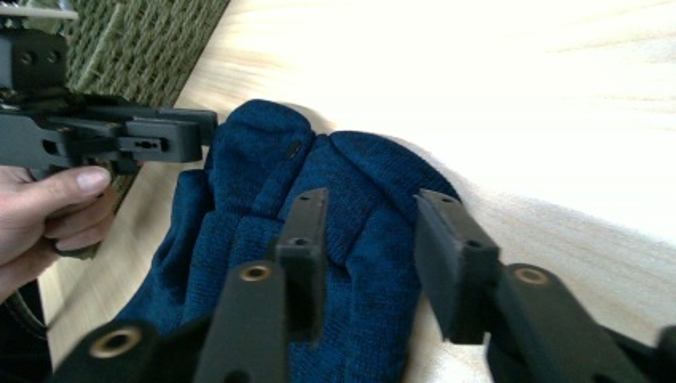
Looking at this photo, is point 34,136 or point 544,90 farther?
point 34,136

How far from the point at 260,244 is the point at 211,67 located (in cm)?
22.2

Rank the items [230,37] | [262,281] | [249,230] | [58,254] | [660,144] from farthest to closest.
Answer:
1. [230,37]
2. [58,254]
3. [249,230]
4. [660,144]
5. [262,281]

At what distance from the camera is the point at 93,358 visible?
52mm

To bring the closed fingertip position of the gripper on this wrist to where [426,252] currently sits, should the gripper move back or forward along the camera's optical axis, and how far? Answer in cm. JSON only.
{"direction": "back", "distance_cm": 2.2}

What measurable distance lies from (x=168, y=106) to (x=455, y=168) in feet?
0.99

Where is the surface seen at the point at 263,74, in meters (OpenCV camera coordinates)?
(-0.054, -0.087, 0.254)

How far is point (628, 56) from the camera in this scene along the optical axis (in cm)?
11.5

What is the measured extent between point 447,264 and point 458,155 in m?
0.08

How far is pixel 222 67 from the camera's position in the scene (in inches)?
11.81

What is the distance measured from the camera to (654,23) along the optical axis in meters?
0.11

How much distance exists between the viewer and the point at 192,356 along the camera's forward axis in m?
0.06

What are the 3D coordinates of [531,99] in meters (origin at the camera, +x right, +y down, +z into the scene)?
(0.073, -0.035, 0.129)

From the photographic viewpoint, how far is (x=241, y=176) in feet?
0.59

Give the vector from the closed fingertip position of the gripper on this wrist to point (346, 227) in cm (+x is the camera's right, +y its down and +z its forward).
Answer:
(-0.5, 0.5, 2.0)

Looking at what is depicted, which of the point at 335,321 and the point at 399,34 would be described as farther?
the point at 399,34

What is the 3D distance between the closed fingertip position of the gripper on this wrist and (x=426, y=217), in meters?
0.03

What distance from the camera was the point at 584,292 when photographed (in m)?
0.10

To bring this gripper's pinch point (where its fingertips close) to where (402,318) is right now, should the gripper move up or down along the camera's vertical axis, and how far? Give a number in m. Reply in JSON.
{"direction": "down", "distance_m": 0.036}

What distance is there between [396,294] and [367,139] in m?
0.07

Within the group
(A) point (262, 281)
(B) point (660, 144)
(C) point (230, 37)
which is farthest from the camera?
(C) point (230, 37)

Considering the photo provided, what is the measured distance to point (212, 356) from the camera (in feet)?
0.16

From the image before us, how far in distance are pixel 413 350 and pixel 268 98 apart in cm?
18.3

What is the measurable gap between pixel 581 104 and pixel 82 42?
1.926 ft

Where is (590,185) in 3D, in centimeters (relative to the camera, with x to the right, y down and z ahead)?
(8.1, -0.2, 11.0)

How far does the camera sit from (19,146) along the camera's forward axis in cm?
19.1

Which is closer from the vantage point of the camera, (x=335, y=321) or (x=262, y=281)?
(x=262, y=281)
